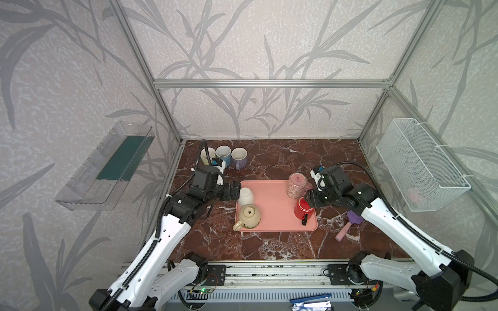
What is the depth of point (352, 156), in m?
1.16
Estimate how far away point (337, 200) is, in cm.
56.1
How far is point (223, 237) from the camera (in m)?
0.85
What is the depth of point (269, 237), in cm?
85.2
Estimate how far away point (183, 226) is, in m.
0.46
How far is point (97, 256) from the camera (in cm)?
67.0
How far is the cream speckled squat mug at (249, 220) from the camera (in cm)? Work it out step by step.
Edges: (239, 216), (259, 223)
Physical size ≈ 9.4 cm
Size in the image = √((259 − 239)² + (223 − 216)²) = 21 px
Focal length ≈ 190 px
Distance from the camera = focal length × physical size / size in the image = 190 × 9.4 / 21 = 85.0 cm
